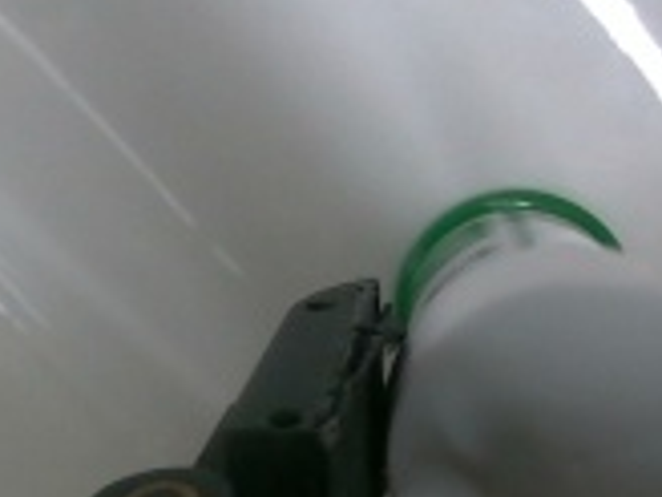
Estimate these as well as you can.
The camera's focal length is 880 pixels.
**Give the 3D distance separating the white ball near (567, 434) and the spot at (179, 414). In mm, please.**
About 86 millimetres apart.

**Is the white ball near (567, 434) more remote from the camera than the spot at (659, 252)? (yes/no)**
No.

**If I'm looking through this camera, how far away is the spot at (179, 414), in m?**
Maybe 0.153 metres.

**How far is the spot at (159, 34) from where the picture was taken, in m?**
Approximately 0.140 metres.

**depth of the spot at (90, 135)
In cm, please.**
I'd estimate 14.4 centimetres.

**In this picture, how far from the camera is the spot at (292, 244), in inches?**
Looks like 5.7 inches.

